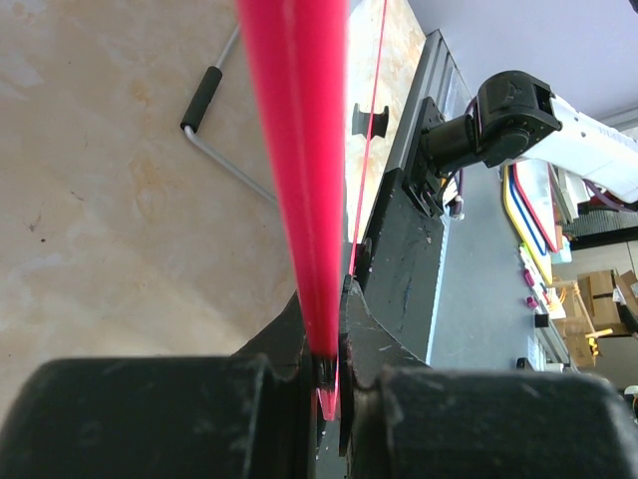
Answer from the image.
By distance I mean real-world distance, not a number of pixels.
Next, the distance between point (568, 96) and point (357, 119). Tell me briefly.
567 mm or so.
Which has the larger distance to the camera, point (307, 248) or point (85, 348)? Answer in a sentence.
Point (85, 348) is further away.
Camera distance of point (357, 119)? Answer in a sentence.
I'd estimate 400 mm.
